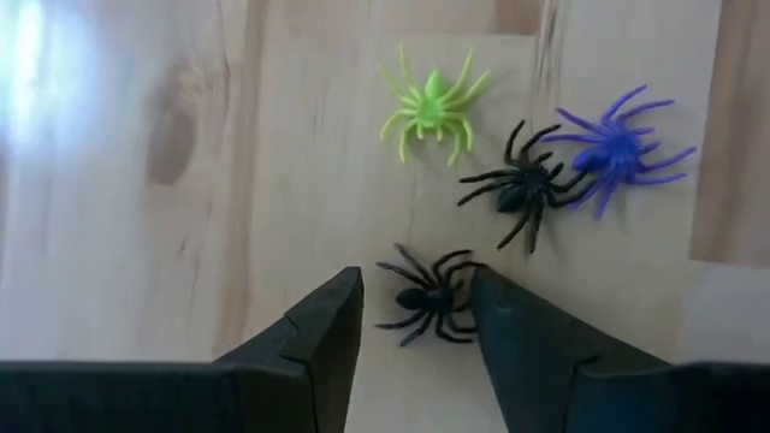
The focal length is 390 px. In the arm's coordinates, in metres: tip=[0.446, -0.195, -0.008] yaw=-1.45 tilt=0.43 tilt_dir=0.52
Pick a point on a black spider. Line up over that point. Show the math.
Black spider: at (427, 296)
Spot straight below the gripper: (424, 286)
Offset right in the image: about 0.001 m
Offset up in the image: about -0.003 m
Image right, in the arm's axes = (cos(yaw), sin(yaw)) = (cos(-1.45), sin(-1.45)) = (0.121, -0.993)
Image up, in the arm's axes = (-sin(yaw), cos(yaw)) = (0.993, 0.121)
Move = offset right * image right + offset up * image up = 0.001 * (0.121, -0.993) + (-0.003) * (0.993, 0.121) = (-0.003, -0.001) m
New position = tip + move = (0.446, -0.195) + (-0.003, -0.001) = (0.443, -0.196) m
Distance to move = sqrt((-0.003)^2 + (-0.001)^2) = 0.003 m
Already lined up (within 0.02 m)? 0.003 < 0.02, so yes
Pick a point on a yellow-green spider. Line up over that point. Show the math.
Yellow-green spider: at (432, 110)
Spot straight below the gripper: (424, 286)
Offset right in the image: about 0.003 m
Offset up in the image: about 0.050 m
Image right, in the arm's axes = (cos(yaw), sin(yaw)) = (cos(-1.45), sin(-1.45)) = (0.121, -0.993)
Image up, in the arm's axes = (-sin(yaw), cos(yaw)) = (0.993, 0.121)
Move = offset right * image right + offset up * image up = 0.003 * (0.121, -0.993) + 0.050 * (0.993, 0.121) = (0.050, 0.003) m
New position = tip + move = (0.446, -0.195) + (0.050, 0.003) = (0.496, -0.192) m
Distance to move = sqrt(0.050^2 + 0.003^2) = 0.050 m
Already lined up (within 0.02 m)? 0.050 >= 0.02, so no
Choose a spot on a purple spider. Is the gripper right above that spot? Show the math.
Purple spider: at (614, 148)
Spot straight below the gripper: (424, 286)
Offset right in the image: about 0.051 m
Offset up in the image: about 0.036 m
Image right, in the arm's axes = (cos(yaw), sin(yaw)) = (cos(-1.45), sin(-1.45)) = (0.121, -0.993)
Image up, in the arm's axes = (-sin(yaw), cos(yaw)) = (0.993, 0.121)
Move = offset right * image right + offset up * image up = 0.051 * (0.121, -0.993) + 0.036 * (0.993, 0.121) = (0.042, -0.046) m
New position = tip + move = (0.446, -0.195) + (0.042, -0.046) = (0.488, -0.241) m
Distance to move = sqrt(0.042^2 + (-0.046)^2) = 0.062 m
Lined up (within 0.02 m)? 0.062 >= 0.02, so no
